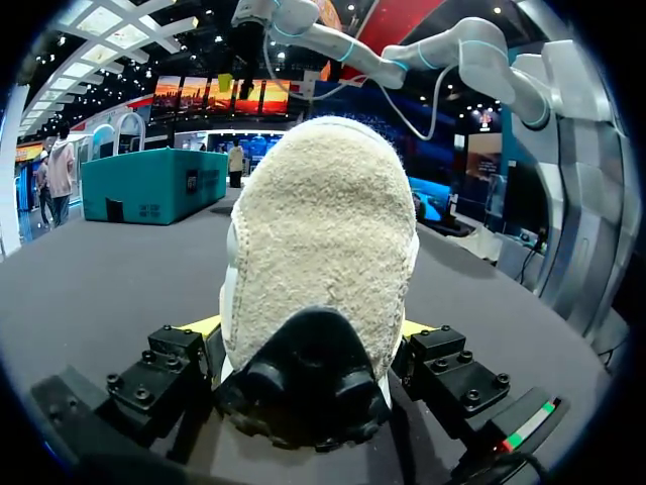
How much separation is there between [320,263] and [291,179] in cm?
2.9

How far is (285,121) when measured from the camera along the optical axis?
17.719 ft

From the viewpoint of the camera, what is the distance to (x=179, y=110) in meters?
4.28

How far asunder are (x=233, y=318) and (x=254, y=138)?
6295mm

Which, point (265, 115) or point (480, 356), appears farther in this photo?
point (265, 115)

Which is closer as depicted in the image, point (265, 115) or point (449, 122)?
point (449, 122)

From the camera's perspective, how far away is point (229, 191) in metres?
0.78

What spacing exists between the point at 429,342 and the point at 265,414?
6.4 cm

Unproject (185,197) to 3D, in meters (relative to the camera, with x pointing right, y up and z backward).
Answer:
(-0.272, 0.092, -0.377)

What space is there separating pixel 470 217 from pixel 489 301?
5.45 metres

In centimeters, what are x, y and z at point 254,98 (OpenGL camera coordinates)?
(-175.3, 407.1, -489.8)

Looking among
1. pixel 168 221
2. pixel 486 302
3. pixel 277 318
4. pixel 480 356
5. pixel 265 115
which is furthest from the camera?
pixel 265 115

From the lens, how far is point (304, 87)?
4.82m

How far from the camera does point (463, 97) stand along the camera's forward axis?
375.6 cm

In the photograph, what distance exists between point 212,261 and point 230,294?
18.1 cm

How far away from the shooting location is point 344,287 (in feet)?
0.21

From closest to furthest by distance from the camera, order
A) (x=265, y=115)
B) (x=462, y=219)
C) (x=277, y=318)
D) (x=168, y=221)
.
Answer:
(x=277, y=318) < (x=168, y=221) < (x=462, y=219) < (x=265, y=115)

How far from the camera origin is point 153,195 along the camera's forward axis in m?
0.30

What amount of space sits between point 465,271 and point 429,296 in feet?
0.44

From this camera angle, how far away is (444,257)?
12.70 inches

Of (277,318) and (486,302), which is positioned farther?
(486,302)

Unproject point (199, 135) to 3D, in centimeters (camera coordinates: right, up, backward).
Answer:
(-334.9, 302.8, -489.4)

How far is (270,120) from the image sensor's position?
17.361ft
